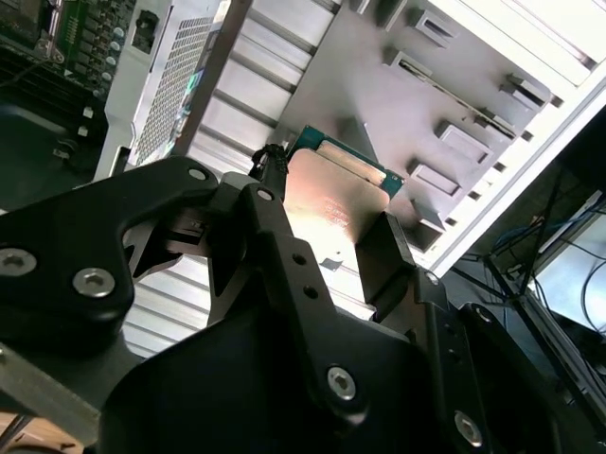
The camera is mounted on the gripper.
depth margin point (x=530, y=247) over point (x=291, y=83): 95.7 centimetres
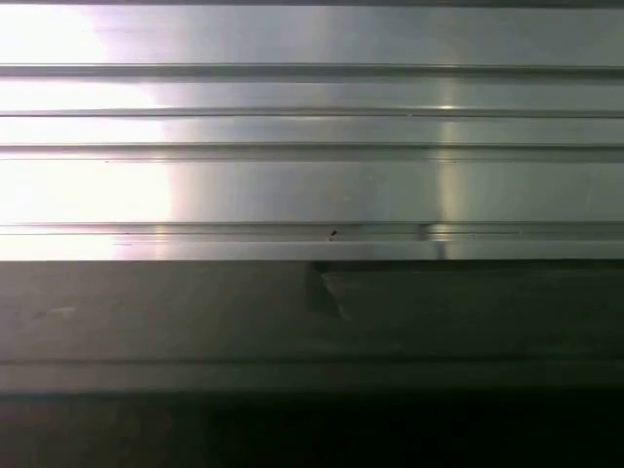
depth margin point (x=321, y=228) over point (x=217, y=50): 4.6 centimetres
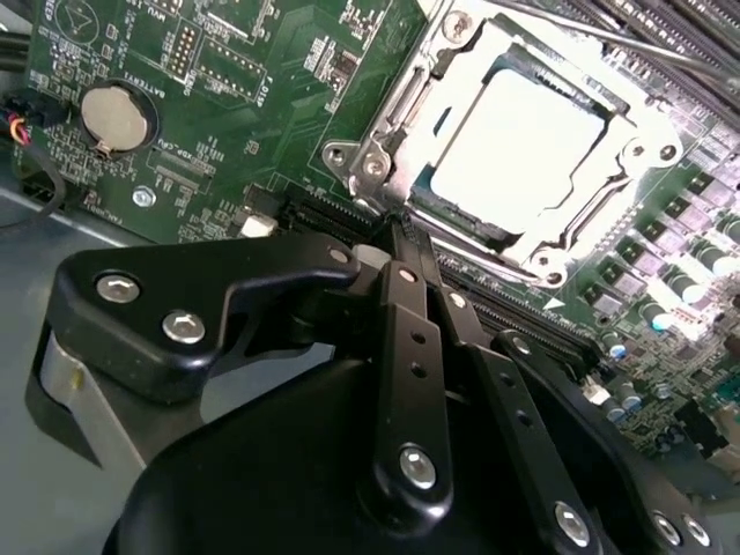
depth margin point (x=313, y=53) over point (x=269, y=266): 4.0 centimetres
